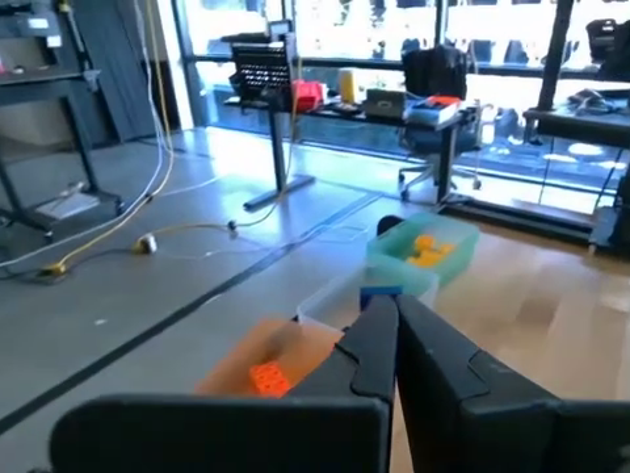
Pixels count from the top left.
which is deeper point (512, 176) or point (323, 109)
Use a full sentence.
For point (512, 176) versus point (323, 109), the deeper object is point (512, 176).
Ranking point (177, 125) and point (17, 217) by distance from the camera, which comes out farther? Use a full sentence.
As for point (177, 125) and point (17, 217), the farther away is point (177, 125).
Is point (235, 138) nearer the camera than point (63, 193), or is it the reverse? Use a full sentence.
Of point (63, 193) and point (235, 138), the one nearer the lens is point (63, 193).
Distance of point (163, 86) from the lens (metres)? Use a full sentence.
Judging by eye, point (163, 86) is 4.67 m from the camera.
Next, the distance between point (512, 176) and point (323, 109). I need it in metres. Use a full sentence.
Point (323, 109) lies at a distance from point (512, 176) of about 1.58 m.
